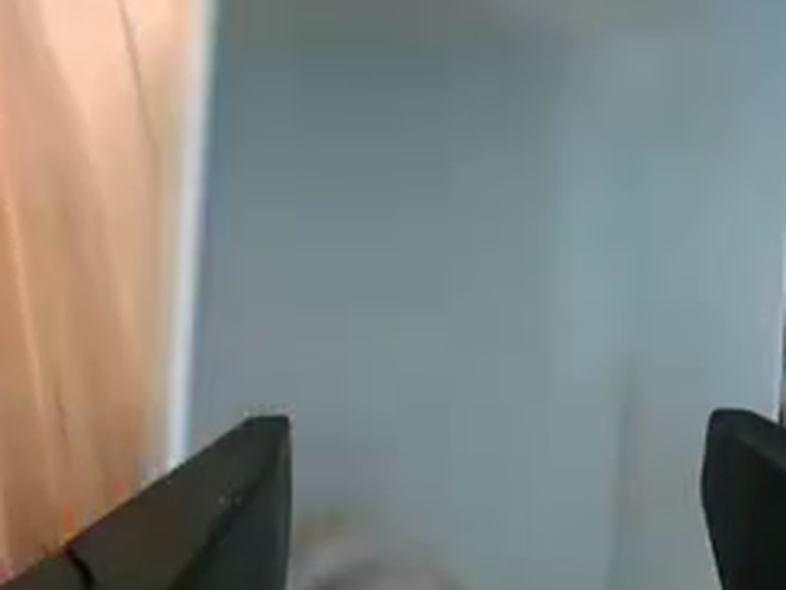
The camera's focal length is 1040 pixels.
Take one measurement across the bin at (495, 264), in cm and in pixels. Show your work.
Actual size ≈ 13.5 cm
Opposite edges: (182, 328), (782, 394)
Size in pixels = √((782 − 182)² + (394 − 328)²) = 604 px
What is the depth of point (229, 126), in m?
0.238
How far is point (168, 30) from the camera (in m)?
0.234
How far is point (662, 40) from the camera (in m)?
0.240
